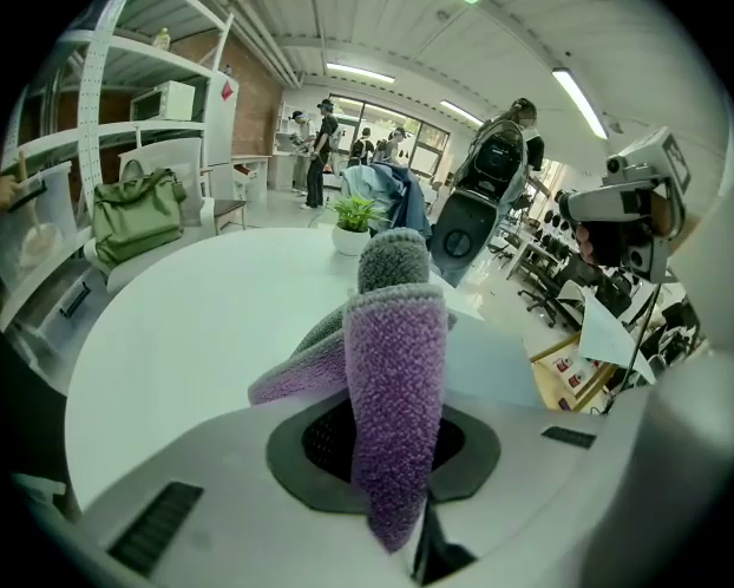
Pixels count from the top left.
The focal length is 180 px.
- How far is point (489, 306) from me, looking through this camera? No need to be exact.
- 159 centimeters
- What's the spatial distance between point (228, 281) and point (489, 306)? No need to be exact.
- 199 centimeters
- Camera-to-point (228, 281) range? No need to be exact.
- 18 centimeters
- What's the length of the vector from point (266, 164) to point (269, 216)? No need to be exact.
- 127 centimeters
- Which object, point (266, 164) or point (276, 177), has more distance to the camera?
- point (276, 177)
